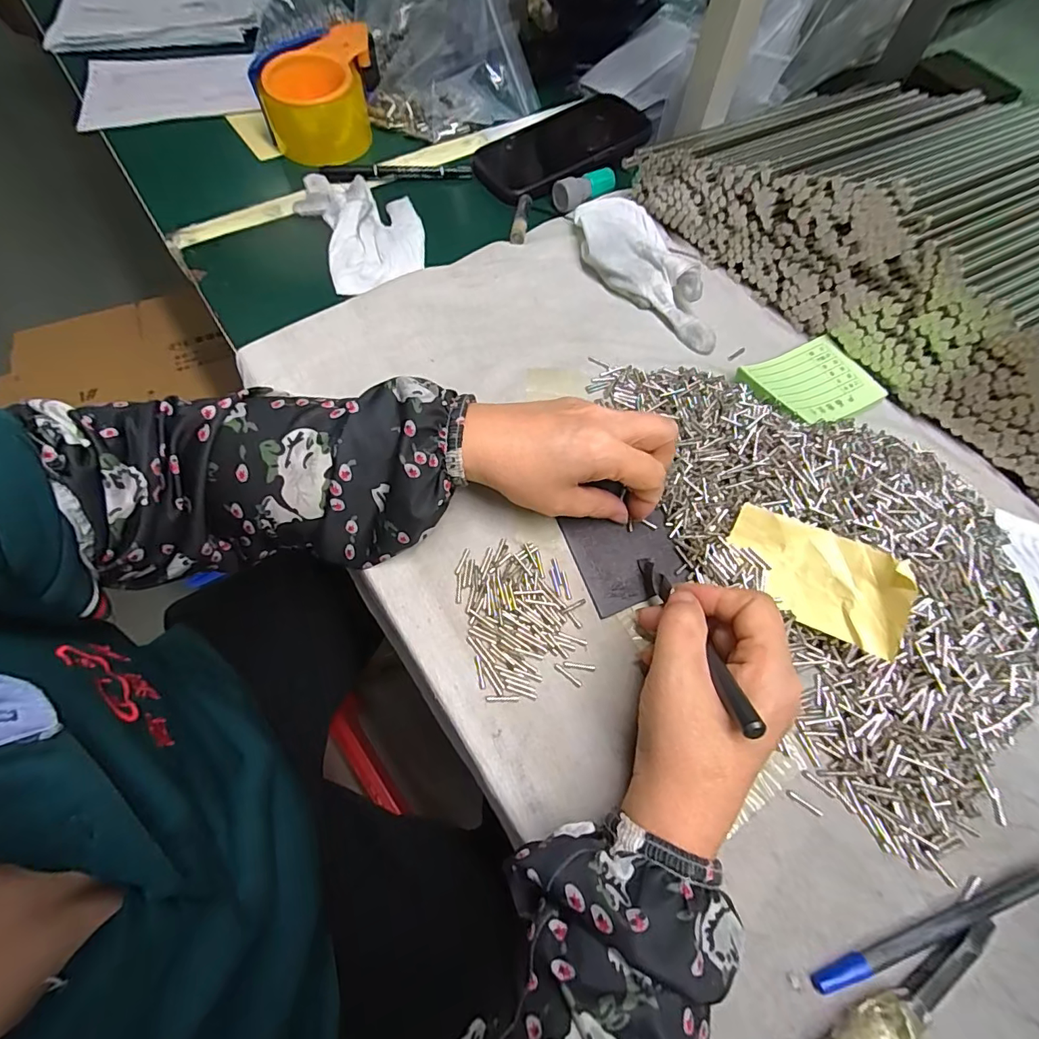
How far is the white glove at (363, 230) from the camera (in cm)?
41.4
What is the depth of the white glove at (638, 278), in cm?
39.5
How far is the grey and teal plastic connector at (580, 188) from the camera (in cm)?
44.8
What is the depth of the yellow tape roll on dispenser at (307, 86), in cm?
48.3
